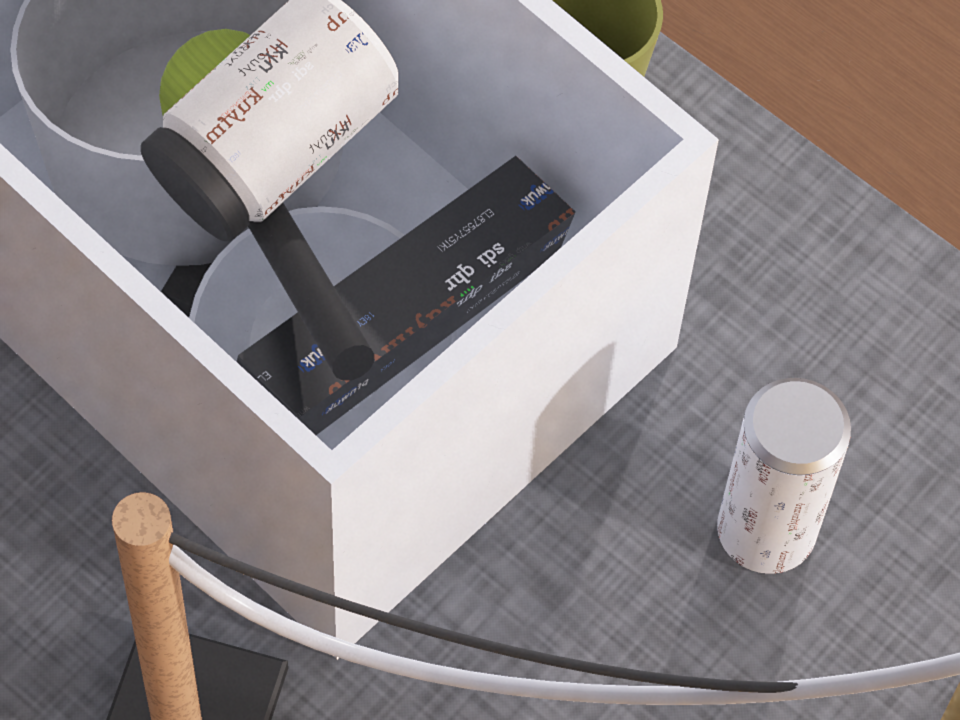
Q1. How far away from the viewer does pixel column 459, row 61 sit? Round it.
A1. ~1.5 m

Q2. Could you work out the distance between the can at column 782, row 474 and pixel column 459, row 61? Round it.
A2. ~0.3 m

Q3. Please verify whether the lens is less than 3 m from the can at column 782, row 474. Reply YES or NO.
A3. YES

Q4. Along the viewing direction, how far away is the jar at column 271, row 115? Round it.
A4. ~1.4 m

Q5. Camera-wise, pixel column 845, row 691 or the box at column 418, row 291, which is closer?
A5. pixel column 845, row 691

